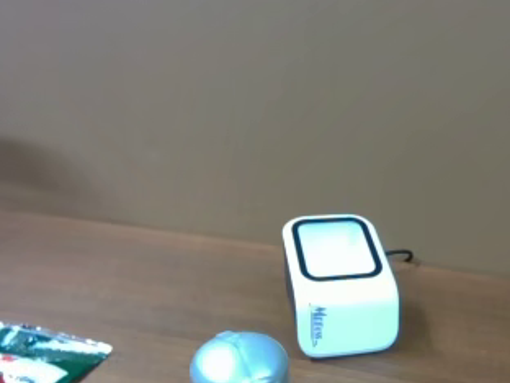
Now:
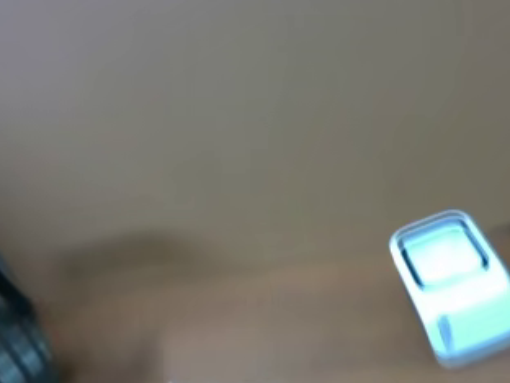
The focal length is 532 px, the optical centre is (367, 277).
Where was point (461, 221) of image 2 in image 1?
[363, 226]
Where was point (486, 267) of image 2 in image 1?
[377, 272]
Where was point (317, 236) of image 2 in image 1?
[208, 204]
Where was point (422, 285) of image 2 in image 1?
[306, 273]
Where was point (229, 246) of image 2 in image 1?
[105, 187]
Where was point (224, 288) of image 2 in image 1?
[84, 231]
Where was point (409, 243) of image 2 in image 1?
[304, 232]
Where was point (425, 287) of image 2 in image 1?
[309, 275]
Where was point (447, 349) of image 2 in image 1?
[313, 345]
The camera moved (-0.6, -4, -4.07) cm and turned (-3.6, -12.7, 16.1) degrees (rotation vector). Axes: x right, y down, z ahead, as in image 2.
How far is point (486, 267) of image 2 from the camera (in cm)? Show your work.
In image 1: (377, 272)
Lens distortion: small
Without the rotation = (377, 272) rotated by (3.6, 12.7, -16.1) degrees = (489, 219)
Parallax in y = 219 - 267 = -48 px
Pixels from centre = 219 - 277 = -58 px
Depth = (focal length * move down - pixels from centre * move ahead) / parallax = (532 * (-4) - (-58) * (-4.07)) / (-48) = (-2128 - 236.06) / (-48) = -2364.06 / (-48) = 49.3 cm
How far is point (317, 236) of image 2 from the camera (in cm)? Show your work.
In image 1: (208, 204)
Lens distortion: small
Without the rotation = (208, 204) rotated by (3.6, 12.7, -16.1) degrees = (310, 203)
Parallax in y = 203 - 236 = -33 px
Pixels from centre = 203 - 277 = -74 px
Depth = (focal length * move down - pixels from centre * move ahead) / parallax = (532 * (-4) - (-74) * (-4.07)) / (-33) = (-2128 - 301.18) / (-33) = -2429.18 / (-33) = 73.6 cm
